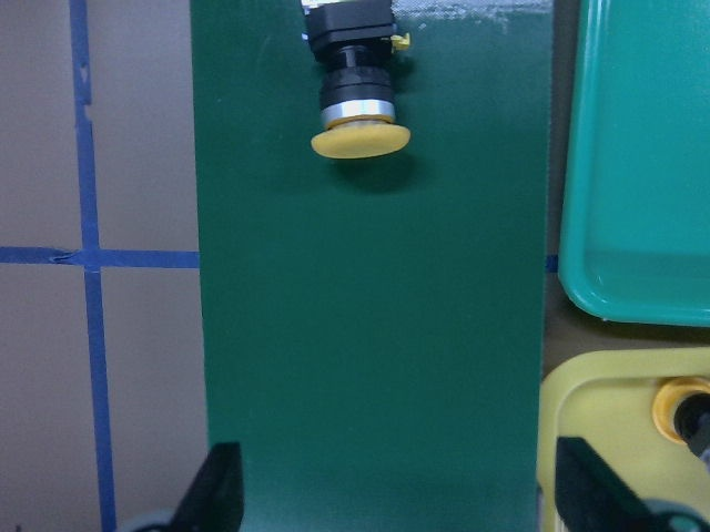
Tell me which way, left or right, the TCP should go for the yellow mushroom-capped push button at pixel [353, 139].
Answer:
left
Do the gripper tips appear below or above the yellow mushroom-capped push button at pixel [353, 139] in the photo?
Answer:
below
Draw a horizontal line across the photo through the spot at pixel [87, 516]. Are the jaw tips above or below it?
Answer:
above
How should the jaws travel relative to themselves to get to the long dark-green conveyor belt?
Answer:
0.5 centimetres to the left, 4.2 centimetres up and 6.8 centimetres forward
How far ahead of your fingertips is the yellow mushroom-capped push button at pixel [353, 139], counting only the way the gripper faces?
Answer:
4.2 centimetres
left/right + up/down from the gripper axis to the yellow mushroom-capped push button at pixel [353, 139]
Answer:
1.3 centimetres to the left and 10.1 centimetres up
